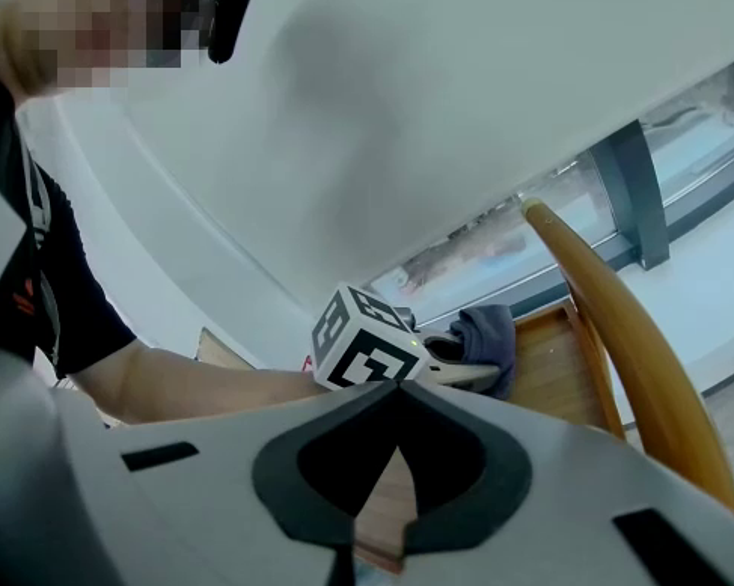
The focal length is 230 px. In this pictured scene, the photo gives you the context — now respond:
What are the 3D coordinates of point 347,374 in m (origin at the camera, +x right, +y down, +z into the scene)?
(-0.015, 0.061, 0.169)

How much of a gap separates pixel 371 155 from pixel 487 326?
34.4 centimetres

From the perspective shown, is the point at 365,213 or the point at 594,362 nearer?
the point at 594,362

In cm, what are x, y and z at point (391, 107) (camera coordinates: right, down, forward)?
(3.0, -30.2, 30.3)

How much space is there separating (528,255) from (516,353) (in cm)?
53.2

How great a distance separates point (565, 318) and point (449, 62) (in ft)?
1.31

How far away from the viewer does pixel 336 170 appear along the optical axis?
414 mm

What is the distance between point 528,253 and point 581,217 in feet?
0.69

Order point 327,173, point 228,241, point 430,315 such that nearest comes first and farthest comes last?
1. point 327,173
2. point 228,241
3. point 430,315

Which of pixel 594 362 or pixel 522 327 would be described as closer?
pixel 594 362

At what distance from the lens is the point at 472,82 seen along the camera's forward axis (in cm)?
23.1

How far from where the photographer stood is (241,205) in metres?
0.57

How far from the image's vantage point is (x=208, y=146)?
488mm

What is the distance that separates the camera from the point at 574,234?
0.13 meters

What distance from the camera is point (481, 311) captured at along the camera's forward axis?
265mm

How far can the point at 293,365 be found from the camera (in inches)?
27.32

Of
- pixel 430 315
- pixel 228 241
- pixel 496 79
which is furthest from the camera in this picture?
pixel 430 315

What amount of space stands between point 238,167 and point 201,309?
1.273 feet

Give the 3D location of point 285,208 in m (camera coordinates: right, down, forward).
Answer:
(-0.201, -0.199, 0.523)

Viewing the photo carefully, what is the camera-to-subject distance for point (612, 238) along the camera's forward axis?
1.226 ft

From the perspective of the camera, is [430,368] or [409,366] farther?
[430,368]

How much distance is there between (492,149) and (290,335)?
719 mm

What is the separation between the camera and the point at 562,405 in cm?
16.1
